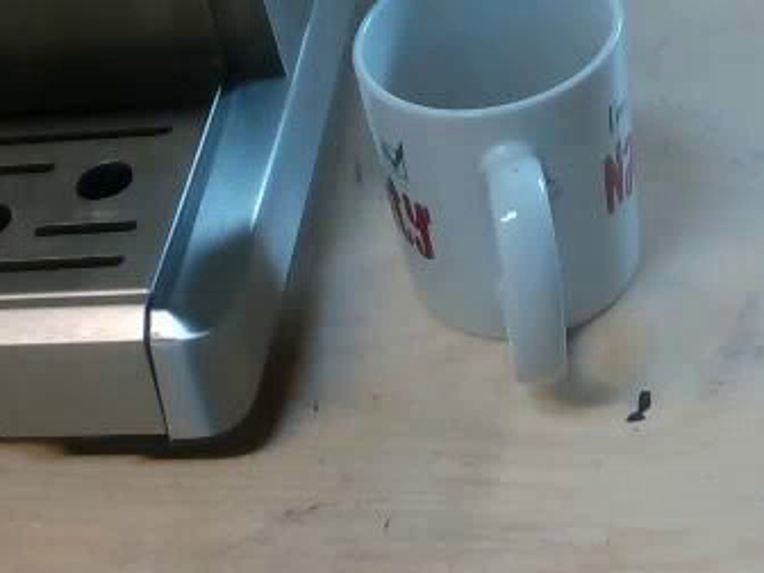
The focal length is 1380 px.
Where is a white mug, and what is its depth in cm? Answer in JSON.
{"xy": [490, 57], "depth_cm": 46.0}
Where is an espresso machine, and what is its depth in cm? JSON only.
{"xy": [21, 57], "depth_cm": 49.9}
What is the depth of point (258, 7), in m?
0.473
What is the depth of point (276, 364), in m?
0.469
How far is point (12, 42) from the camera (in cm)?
49.4
